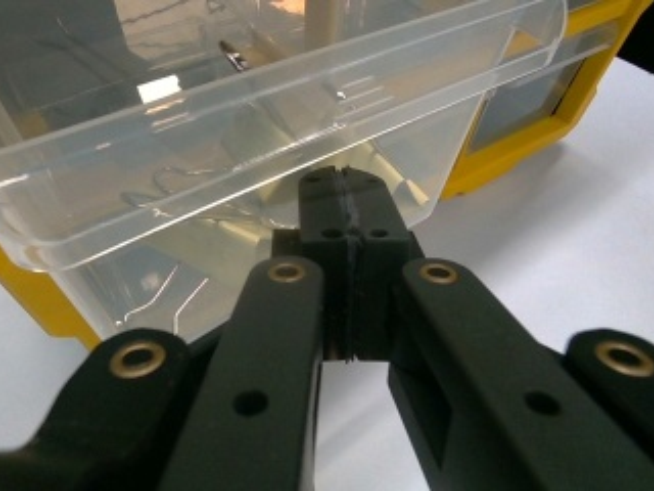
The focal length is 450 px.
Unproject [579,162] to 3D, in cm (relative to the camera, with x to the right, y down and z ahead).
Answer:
(20.9, -6.9, 37.4)

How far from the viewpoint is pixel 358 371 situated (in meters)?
0.249

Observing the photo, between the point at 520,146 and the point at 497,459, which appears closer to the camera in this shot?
the point at 497,459

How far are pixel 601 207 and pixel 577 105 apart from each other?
0.083 metres

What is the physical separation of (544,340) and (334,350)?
216mm

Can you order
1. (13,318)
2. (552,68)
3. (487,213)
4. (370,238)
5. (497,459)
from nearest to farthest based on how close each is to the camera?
(497,459) < (370,238) < (13,318) < (552,68) < (487,213)

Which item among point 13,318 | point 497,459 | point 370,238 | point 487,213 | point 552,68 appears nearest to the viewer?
point 497,459

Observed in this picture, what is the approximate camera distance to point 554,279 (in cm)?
29.9

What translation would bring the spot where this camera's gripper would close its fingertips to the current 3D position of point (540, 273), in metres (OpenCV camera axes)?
(0.142, 0.023, 0.193)

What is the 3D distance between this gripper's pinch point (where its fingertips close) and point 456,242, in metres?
0.223

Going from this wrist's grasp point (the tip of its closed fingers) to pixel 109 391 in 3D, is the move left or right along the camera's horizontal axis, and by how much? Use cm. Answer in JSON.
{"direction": "left", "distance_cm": 2.9}

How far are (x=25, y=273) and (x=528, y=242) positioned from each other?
298 millimetres

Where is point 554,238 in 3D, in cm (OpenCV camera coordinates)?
(16.2, -0.5, 32.1)

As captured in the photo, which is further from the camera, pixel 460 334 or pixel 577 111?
pixel 577 111

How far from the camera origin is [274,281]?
79 millimetres

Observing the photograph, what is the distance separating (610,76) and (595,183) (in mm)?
179

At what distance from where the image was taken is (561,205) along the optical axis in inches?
13.44

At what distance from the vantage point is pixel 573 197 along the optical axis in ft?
1.144

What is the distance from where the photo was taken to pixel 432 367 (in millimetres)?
71

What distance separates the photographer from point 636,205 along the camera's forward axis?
1.139 feet

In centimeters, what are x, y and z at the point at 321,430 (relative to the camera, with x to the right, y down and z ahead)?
(-0.3, 9.5, 22.7)

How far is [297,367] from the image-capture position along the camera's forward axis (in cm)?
6.0

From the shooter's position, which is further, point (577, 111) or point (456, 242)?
point (577, 111)

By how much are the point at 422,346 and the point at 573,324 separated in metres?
0.247

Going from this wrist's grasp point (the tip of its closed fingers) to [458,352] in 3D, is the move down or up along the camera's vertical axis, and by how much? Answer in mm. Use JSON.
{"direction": "down", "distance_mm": 20}

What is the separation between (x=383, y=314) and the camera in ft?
0.315

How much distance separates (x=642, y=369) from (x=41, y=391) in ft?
0.860
